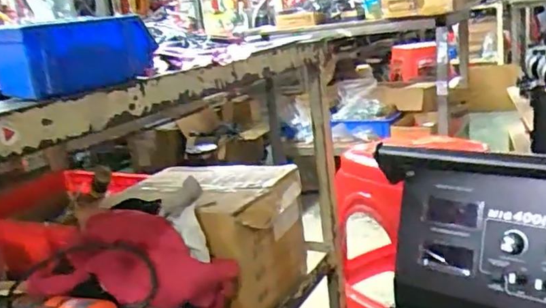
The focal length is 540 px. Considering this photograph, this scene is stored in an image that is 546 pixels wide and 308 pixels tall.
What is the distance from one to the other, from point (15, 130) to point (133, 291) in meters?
0.32

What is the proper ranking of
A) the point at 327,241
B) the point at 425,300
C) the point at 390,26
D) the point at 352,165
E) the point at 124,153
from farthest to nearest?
the point at 124,153 > the point at 390,26 > the point at 352,165 > the point at 327,241 > the point at 425,300

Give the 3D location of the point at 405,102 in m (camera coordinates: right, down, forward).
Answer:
(0.559, -0.216, 2.305)

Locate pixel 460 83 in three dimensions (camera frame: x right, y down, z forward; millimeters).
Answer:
(897, -336, 2618)

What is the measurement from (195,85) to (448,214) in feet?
1.19

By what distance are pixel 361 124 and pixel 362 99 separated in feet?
0.48

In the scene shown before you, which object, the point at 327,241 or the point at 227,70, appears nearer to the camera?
the point at 227,70

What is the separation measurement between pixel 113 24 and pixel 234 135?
1.92 metres

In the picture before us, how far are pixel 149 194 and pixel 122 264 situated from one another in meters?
0.22

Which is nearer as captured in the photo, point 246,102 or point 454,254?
point 454,254

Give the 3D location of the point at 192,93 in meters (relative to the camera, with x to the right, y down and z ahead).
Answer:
(-0.096, -0.073, 0.650)

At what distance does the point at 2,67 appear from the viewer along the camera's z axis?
555mm

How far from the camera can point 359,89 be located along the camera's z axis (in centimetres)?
244.4

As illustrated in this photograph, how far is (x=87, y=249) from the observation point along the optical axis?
76.5 cm

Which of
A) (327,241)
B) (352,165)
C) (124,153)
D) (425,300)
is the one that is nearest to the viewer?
(425,300)

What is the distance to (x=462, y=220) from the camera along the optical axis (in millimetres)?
694

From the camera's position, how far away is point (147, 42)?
59.4cm

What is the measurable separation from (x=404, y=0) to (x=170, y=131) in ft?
4.05

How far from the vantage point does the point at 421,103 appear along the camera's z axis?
2.29 metres

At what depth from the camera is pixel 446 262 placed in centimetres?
70.7

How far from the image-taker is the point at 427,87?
2.28 meters

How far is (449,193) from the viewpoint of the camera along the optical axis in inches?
27.87

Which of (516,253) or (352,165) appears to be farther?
(352,165)
